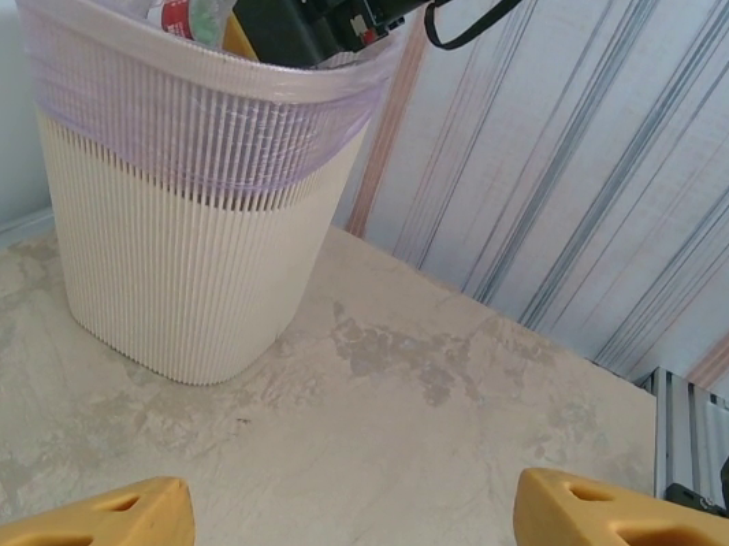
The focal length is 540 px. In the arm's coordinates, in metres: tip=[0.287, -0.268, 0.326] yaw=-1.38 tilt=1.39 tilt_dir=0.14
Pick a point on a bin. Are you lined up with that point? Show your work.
Bin: pixel (186, 249)
Spot straight below the gripper: below the picture
Gap right in the picture ≈ -0.083 m
Gap up in the picture ≈ 0.273 m
Picture right, in the arm's axes = (cos(yaw), sin(yaw)) = (cos(-1.38), sin(-1.38)) = (0.190, -0.982)
Picture up, in the arm's axes = (-sin(yaw), cos(yaw)) = (0.982, 0.190)
Move = gap right · picture right + gap up · picture up = -0.083 · (0.190, -0.982) + 0.273 · (0.982, 0.190) = (0.252, 0.133) m
New position = tip + move = (0.287, -0.268) + (0.252, 0.133) = (0.539, -0.135) m
Length of the move = √(0.252² + 0.133²) = 0.285 m
Lined up (within 0.02 m)? 0.285 ≥ 0.02, so no
